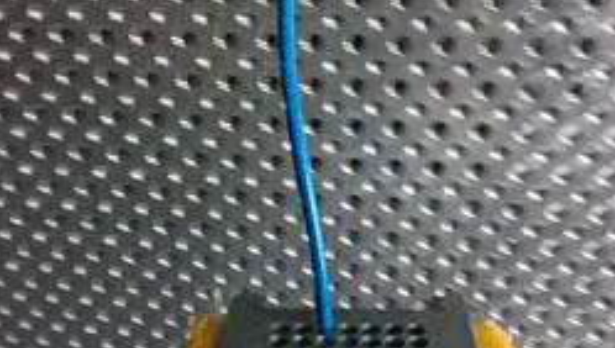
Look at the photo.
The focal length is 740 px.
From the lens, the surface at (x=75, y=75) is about 376 millimetres away.
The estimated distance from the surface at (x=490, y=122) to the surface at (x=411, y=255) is 82 millimetres.
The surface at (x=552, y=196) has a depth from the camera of 352 millimetres.
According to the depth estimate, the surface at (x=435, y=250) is 375 millimetres from the camera.
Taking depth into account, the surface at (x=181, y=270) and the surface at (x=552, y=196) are 198 millimetres apart.
